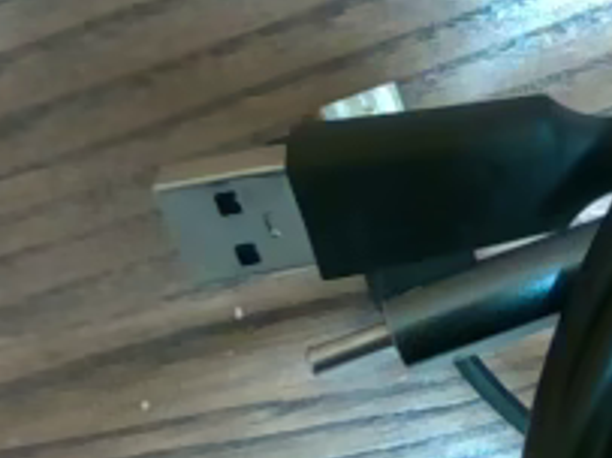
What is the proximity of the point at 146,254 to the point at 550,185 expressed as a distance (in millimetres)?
63

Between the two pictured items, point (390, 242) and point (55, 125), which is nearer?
point (390, 242)

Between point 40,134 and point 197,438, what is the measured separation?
1.94 inches

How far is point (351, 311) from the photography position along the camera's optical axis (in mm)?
150

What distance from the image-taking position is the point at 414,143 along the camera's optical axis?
11.8cm

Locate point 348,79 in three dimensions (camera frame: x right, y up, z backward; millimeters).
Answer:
(6, 21, -142)

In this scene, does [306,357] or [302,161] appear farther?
[306,357]

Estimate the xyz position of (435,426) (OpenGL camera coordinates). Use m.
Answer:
(0.020, -0.031, -0.153)

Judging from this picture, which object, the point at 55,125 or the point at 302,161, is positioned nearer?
the point at 302,161

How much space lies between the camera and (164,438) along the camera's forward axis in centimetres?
15.7

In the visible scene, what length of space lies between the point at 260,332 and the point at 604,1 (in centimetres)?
7.0

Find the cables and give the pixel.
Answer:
(604,378)

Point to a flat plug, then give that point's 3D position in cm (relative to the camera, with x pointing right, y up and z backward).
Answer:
(245, 227), at (-0.7, 0.0, -13.9)

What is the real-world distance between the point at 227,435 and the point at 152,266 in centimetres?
2.8

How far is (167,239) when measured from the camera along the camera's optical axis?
0.491 feet

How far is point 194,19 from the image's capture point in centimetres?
14.2

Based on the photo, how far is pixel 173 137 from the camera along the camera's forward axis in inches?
5.76

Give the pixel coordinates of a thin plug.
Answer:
(393, 335)

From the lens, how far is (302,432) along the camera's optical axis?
0.155 metres

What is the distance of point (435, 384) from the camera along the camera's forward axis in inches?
5.98
